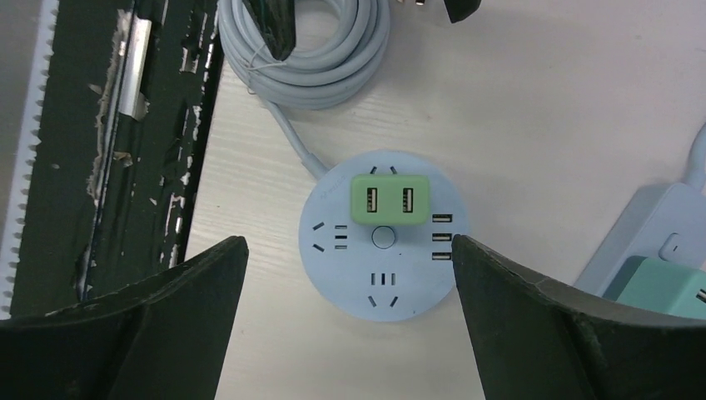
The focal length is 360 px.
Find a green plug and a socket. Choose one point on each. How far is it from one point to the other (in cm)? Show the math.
Green plug: at (390, 195), depth ≈ 17.9 cm
Socket: at (378, 271), depth ≈ 22.5 cm
Gap across the image ≈ 4.7 cm
Depth gap = 22.5 − 17.9 = 4.6 cm
Straight-line distance = √(gap across the image² + depth gap²) = √(4.7² + 4.6²) = 6.6 cm
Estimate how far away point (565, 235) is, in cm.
25.0
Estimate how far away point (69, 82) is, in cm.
25.5
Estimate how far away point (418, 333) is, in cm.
25.4
